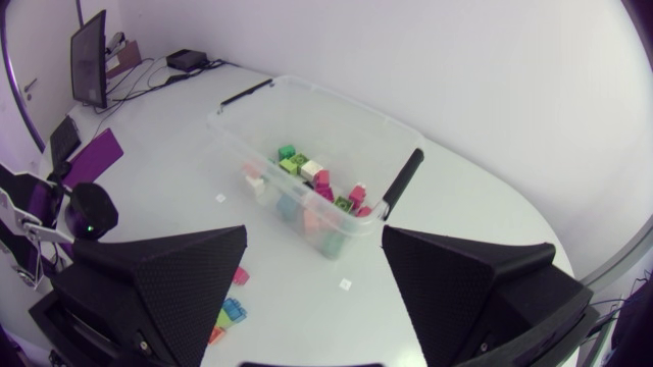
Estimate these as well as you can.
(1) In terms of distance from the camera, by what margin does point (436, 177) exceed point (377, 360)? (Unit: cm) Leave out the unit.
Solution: 24.9
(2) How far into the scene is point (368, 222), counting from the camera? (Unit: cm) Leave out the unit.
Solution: 21.2
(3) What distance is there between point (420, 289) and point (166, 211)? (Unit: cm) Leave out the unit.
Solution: 47.4
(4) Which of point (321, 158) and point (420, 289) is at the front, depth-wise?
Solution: point (420, 289)
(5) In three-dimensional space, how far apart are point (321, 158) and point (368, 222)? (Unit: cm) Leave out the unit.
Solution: 25.8
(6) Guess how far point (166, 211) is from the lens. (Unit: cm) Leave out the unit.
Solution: 39.5
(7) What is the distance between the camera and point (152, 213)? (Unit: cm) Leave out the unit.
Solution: 38.7
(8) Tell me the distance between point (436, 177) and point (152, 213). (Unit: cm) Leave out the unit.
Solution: 63.4
